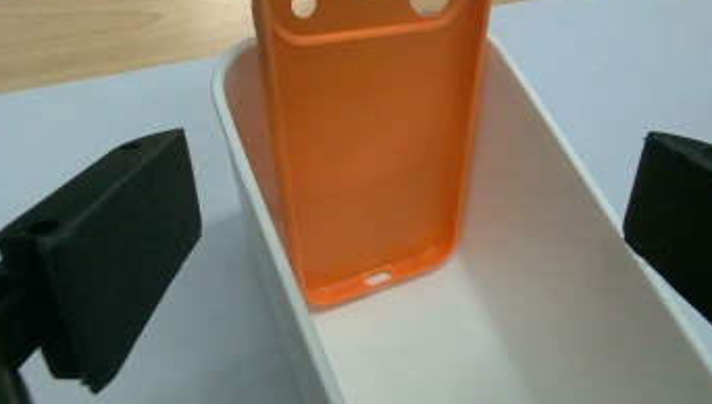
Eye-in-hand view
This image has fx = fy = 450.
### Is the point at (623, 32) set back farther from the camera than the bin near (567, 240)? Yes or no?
yes

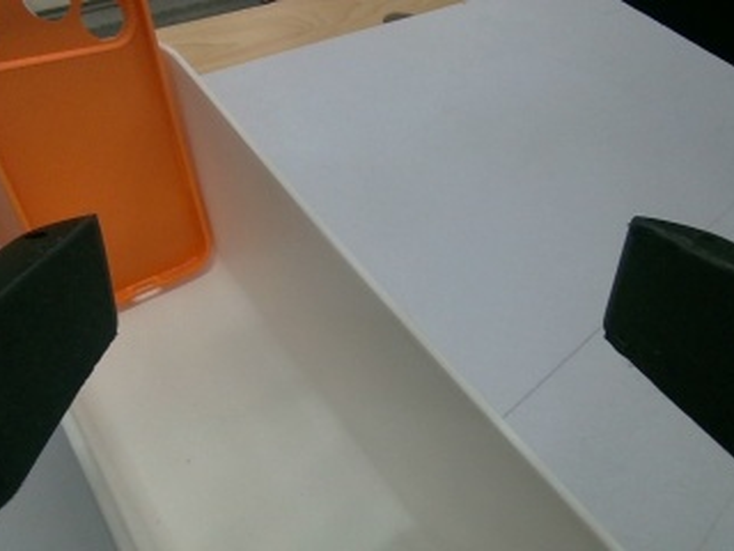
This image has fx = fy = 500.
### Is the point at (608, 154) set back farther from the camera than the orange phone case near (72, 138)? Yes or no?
yes

